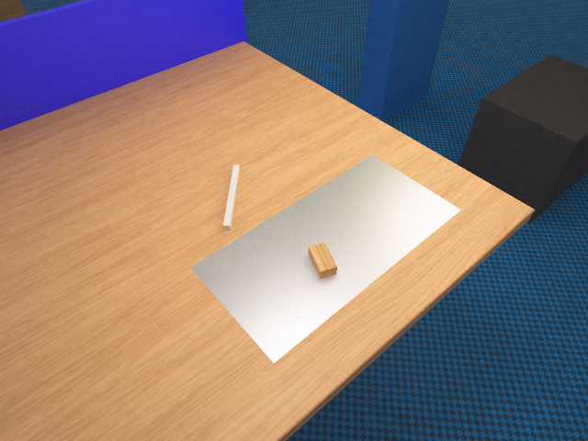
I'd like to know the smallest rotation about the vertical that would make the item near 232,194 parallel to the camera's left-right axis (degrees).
89
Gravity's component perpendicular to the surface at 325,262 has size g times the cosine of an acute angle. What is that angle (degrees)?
0
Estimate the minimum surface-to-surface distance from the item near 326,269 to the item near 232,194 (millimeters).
147
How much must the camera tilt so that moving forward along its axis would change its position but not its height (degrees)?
47
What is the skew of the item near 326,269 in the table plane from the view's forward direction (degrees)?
18
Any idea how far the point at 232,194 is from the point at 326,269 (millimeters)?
245
